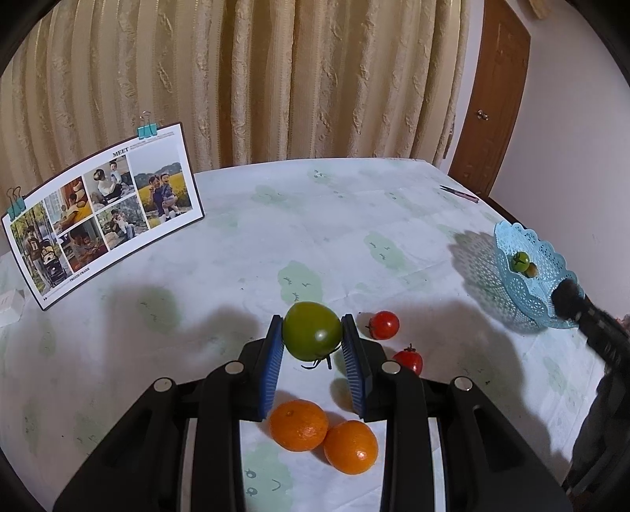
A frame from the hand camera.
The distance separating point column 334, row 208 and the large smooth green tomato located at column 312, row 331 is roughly 27.9 cm.
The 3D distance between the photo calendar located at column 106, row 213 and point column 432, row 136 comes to 123.4 cm.
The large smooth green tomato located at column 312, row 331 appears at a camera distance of 10.9 cm.
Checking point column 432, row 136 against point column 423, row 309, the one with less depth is point column 423, row 309.
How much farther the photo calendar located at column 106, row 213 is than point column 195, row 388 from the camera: 14.9 cm.
